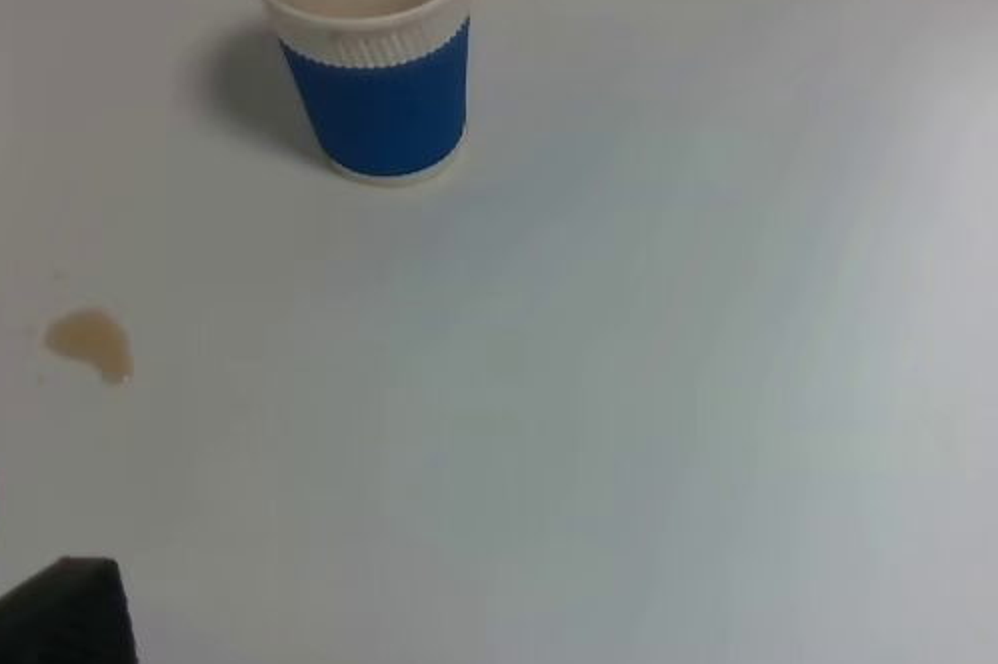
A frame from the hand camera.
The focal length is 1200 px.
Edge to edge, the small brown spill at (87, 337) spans 19 mm.
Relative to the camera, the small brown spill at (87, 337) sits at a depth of 412 mm.
